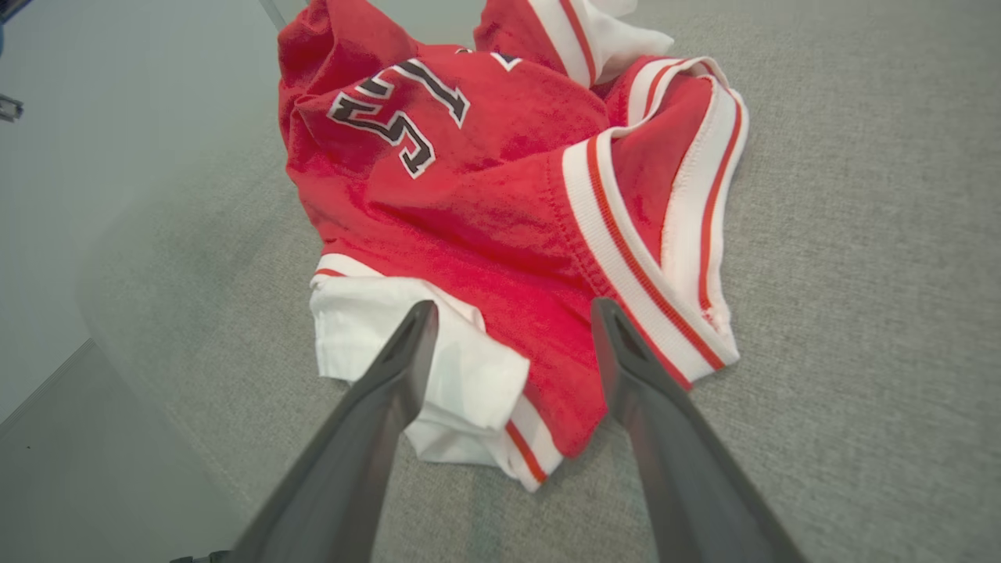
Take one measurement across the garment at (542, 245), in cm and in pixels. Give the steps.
Real size ≈ 18.5 cm
Edges: (324, 245), (722, 245)
Size in the image = 722 − 324 = 398 px
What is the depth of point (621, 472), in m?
0.126
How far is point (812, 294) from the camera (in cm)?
13.8
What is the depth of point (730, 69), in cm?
23.5
